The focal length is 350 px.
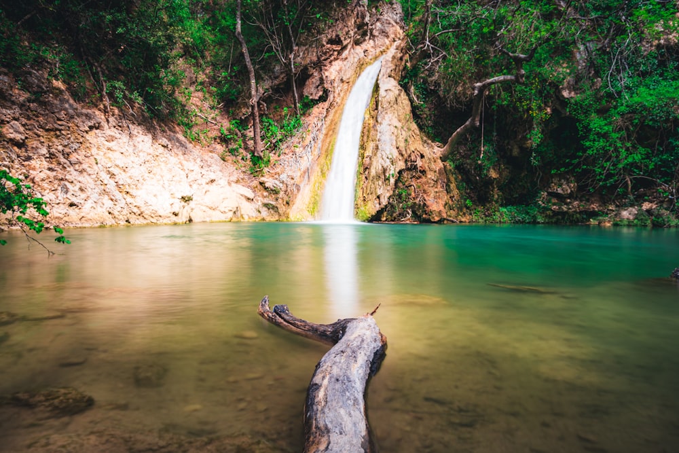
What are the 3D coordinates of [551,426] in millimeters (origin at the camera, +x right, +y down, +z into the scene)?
(931, 876, 1544)

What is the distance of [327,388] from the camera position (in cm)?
164

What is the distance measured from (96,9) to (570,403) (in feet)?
54.6

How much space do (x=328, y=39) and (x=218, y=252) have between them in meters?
15.7

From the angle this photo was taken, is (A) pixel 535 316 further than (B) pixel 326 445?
Yes

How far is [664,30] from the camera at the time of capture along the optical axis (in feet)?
44.1

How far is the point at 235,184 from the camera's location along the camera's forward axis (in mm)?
14961

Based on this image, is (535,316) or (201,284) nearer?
(535,316)

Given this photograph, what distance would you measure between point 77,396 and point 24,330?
1332 mm

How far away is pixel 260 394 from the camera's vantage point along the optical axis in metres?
1.78

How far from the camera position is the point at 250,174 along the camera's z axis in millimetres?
15773

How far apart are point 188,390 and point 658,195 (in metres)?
18.2

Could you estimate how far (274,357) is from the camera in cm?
221

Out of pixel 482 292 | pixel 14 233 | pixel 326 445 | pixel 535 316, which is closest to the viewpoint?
pixel 326 445

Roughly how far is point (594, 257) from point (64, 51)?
15903 mm

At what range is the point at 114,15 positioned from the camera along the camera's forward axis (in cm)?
1194

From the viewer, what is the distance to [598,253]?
6.86m

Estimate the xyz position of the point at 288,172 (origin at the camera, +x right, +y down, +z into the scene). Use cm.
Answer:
(-230, -240, 1577)

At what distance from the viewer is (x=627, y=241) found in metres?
8.79

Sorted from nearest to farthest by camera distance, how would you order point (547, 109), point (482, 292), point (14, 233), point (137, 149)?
point (482, 292), point (14, 233), point (137, 149), point (547, 109)

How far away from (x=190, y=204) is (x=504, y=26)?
572 inches

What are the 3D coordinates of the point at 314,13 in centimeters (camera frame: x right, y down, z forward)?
(-130, -1112, 1842)

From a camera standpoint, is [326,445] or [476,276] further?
[476,276]
